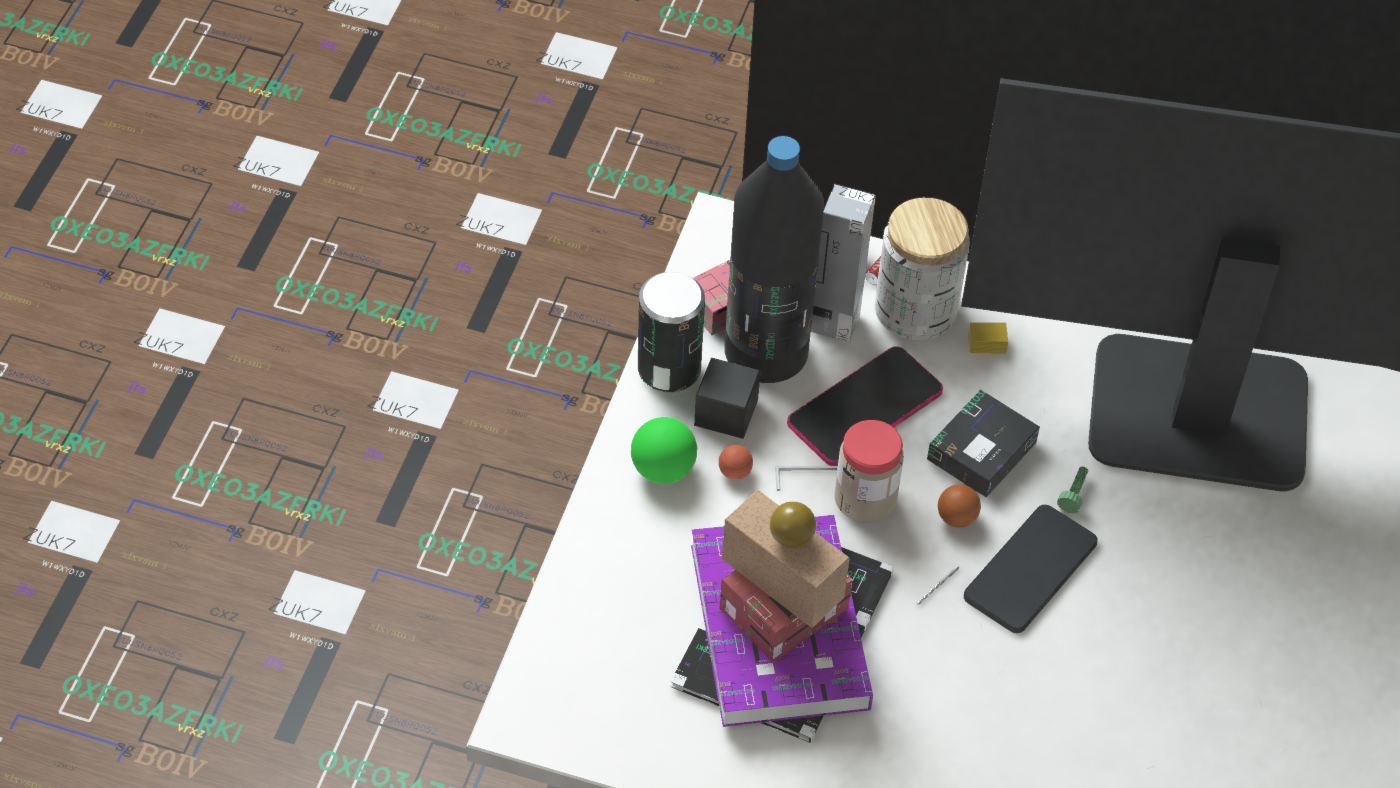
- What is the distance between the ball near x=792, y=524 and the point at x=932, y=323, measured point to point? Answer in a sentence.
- The straight-line distance between the ball near x=792, y=524 and the point at x=932, y=323 is 1.4 feet.
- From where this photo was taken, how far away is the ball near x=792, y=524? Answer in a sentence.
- The ball near x=792, y=524 is at a depth of 8.0 feet.
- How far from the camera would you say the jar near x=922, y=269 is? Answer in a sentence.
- The camera is separated from the jar near x=922, y=269 by 9.0 feet.
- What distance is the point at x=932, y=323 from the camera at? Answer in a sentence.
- In camera coordinates, the point at x=932, y=323 has a depth of 9.2 feet.
